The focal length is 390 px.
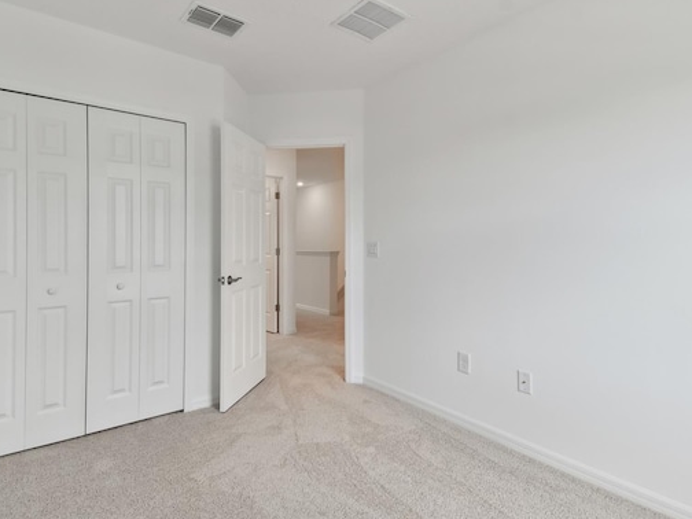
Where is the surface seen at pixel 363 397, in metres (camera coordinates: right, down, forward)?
(0.11, 1.01, 2.91)

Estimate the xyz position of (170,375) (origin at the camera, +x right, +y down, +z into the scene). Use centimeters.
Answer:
(-116, 76, 253)

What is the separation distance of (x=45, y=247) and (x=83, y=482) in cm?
121

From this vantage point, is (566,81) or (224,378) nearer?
(566,81)

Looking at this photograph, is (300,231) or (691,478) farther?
(300,231)

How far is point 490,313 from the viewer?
235cm

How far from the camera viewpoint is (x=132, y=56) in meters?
2.33

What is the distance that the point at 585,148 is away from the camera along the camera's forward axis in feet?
6.33

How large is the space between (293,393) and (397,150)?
1.96 meters

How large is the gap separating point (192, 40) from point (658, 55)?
2.39m

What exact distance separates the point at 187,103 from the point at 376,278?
184 cm

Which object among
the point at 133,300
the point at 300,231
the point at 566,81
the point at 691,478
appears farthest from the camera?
the point at 300,231

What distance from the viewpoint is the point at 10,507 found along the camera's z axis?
1584mm

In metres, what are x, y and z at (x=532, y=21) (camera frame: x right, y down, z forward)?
(0.98, -1.26, 2.12)

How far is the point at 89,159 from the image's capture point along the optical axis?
2172mm

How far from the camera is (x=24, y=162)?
6.46 feet

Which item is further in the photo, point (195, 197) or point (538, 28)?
point (195, 197)

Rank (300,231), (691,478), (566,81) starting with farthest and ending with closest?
(300,231)
(566,81)
(691,478)

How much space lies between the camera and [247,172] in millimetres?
2845

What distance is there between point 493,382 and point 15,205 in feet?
9.18

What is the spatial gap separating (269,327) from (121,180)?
3062 millimetres

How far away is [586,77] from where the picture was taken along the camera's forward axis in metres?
1.93

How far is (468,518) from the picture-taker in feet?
5.38
